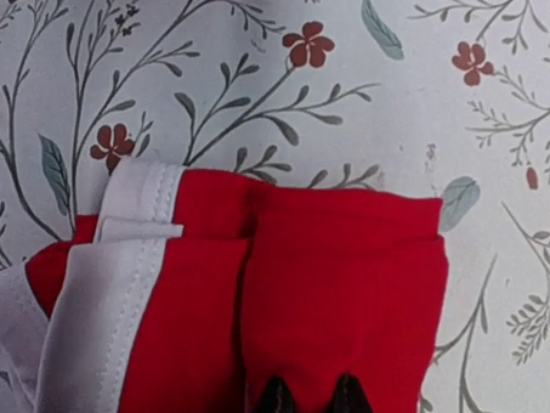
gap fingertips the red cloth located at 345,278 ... 3 cm
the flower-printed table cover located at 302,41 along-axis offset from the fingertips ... 8 cm
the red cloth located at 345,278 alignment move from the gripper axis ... 1 cm right, 3 cm up
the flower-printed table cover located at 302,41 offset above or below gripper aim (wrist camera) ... 7 cm up
